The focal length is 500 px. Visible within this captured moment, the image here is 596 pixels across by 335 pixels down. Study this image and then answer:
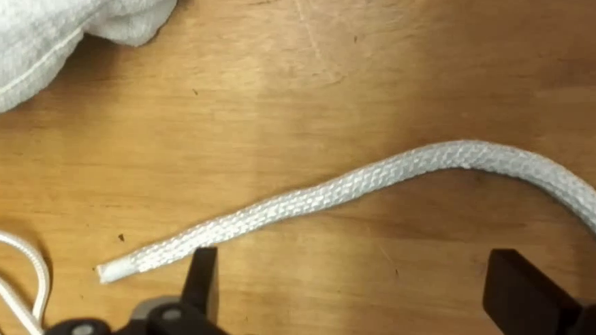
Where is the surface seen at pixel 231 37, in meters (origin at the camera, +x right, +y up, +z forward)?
(-0.035, 0.068, 0.264)

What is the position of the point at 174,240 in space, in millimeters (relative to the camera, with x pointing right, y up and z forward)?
(-68, -41, 271)

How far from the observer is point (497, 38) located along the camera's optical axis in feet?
0.82

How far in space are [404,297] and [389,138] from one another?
3.41 inches

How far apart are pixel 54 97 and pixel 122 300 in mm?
125

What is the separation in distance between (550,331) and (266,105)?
0.18 m

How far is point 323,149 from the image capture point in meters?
0.27

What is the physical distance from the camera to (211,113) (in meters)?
0.27

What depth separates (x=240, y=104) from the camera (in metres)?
0.27

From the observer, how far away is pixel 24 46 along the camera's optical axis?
0.20 meters

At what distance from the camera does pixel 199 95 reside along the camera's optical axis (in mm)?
270

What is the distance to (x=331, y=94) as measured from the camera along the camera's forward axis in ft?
0.86

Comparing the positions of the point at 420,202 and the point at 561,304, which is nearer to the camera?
the point at 561,304

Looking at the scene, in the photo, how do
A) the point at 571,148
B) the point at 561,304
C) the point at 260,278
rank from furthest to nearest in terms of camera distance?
the point at 260,278
the point at 571,148
the point at 561,304

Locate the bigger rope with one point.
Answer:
[464, 154]

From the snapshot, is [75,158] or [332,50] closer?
[332,50]

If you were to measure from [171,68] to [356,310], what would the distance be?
16.7cm

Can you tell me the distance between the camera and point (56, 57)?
216mm
